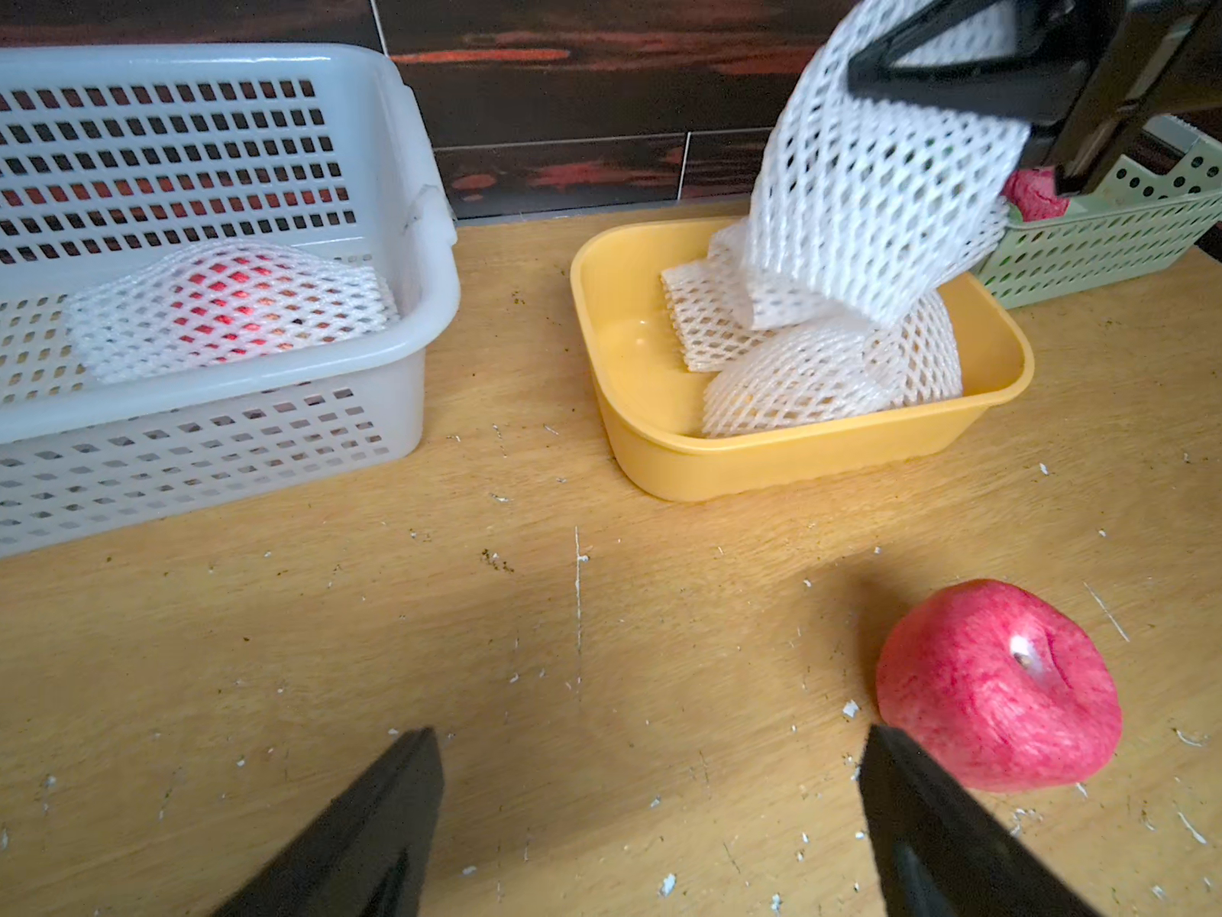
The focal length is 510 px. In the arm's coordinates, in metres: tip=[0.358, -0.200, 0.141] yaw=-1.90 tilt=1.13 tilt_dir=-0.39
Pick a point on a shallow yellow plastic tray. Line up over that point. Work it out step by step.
Shallow yellow plastic tray: pixel (651, 393)
Going straight down, the gripper lands at: (601, 826)
Offset right in the image ≈ 0.022 m
Offset up in the image ≈ 0.210 m
Image right, in the arm's axes = (cos(yaw), sin(yaw)) = (cos(-1.90), sin(-1.90)) = (-0.323, -0.946)
Image up, in the arm's axes = (-sin(yaw), cos(yaw)) = (0.946, -0.323)
Move = offset right × image right + offset up × image up = 0.022 × (-0.323, -0.946) + 0.210 × (0.946, -0.323) = (0.192, -0.089) m
Target = tip + move = (0.358, -0.200) + (0.192, -0.089) = (0.550, -0.289) m
Length of the move = √(0.192² + (-0.089)²) = 0.212 m
Lined up to begin with (within 0.02 m)? 0.212 ≥ 0.02, so no
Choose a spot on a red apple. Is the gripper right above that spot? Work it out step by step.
Red apple: pixel (997, 689)
Going straight down, the gripper lands at: (601, 826)
Offset right in the image ≈ 0.133 m
Offset up in the image ≈ 0.033 m
Image right, in the arm's axes = (cos(yaw), sin(yaw)) = (cos(-1.90), sin(-1.90)) = (-0.323, -0.946)
Image up, in the arm's axes = (-sin(yaw), cos(yaw)) = (0.946, -0.323)
Move = offset right × image right + offset up × image up = 0.133 × (-0.323, -0.946) + 0.033 × (0.946, -0.323) = (-0.012, -0.136) m
Target = tip + move = (0.358, -0.200) + (-0.012, -0.136) = (0.346, -0.336) m
Length of the move = √((-0.012)² + (-0.136)²) = 0.137 m
Lined up (within 0.02 m)? 0.137 ≥ 0.02, so no
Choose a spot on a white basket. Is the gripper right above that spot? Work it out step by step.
White basket: pixel (70, 160)
Going straight down, the gripper lands at: (601, 826)
Offset right in the image ≈ -0.309 m
Offset up in the image ≈ 0.281 m
Image right, in the arm's axes = (cos(yaw), sin(yaw)) = (cos(-1.90), sin(-1.90)) = (-0.323, -0.946)
Image up, in the arm's axes = (-sin(yaw), cos(yaw)) = (0.946, -0.323)
Move = offset right × image right + offset up × image up = -0.309 × (-0.323, -0.946) + 0.281 × (0.946, -0.323) = (0.366, 0.202) m
Target = tip + move = (0.358, -0.200) + (0.366, 0.202) = (0.724, 0.002) m
Length of the move = √(0.366² + 0.202²) = 0.418 m
Lined up (within 0.02 m)? 0.418 ≥ 0.02, so no
